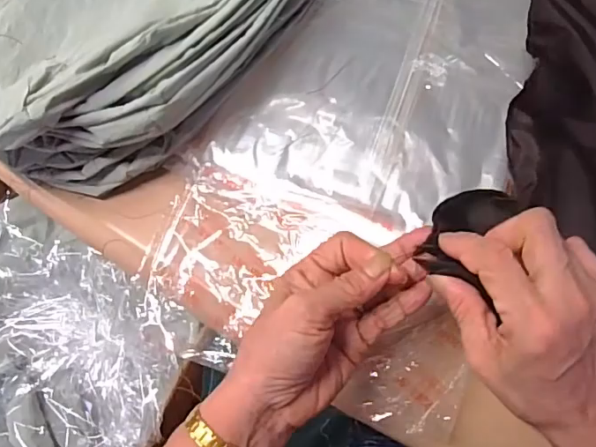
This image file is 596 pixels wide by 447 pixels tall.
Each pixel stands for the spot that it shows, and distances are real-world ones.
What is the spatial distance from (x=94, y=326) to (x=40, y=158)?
0.197 m

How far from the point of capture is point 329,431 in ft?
1.406

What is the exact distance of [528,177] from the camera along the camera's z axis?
35.2cm

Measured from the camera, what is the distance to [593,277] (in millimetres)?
250

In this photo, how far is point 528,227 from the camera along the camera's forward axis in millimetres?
248

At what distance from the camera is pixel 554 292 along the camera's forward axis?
0.236m

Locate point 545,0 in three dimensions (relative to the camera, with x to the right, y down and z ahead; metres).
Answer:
(0.227, -0.212, 0.438)

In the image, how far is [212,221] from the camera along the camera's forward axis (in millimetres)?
419

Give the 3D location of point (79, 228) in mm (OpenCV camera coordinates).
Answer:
(-199, 2, 466)

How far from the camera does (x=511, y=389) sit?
10.04 inches

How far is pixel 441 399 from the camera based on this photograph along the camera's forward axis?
0.354 m

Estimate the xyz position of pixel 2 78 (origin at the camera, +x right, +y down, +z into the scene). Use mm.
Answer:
(-259, -132, 415)

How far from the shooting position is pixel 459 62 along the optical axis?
436mm
